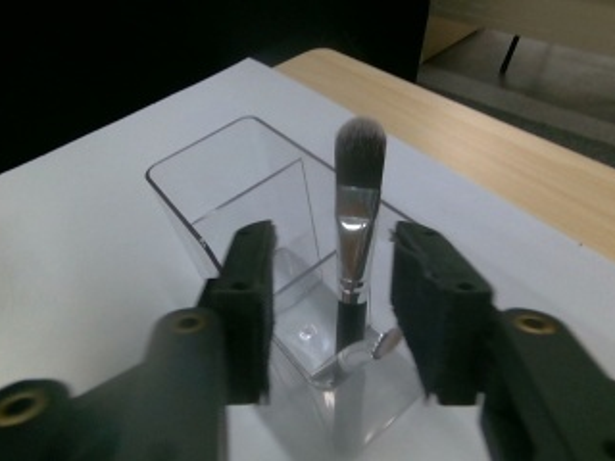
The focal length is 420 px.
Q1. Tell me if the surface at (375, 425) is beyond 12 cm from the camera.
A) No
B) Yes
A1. B) Yes

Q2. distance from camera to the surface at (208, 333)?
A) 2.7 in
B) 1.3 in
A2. A) 2.7 in

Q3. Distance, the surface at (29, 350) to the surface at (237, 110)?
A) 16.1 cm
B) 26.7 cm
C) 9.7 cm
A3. B) 26.7 cm

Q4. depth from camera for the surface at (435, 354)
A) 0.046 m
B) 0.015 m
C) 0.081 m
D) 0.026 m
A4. C) 0.081 m

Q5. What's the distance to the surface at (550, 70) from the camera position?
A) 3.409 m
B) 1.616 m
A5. B) 1.616 m

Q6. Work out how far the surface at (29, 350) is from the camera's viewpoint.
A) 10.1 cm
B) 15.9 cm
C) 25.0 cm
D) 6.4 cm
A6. C) 25.0 cm

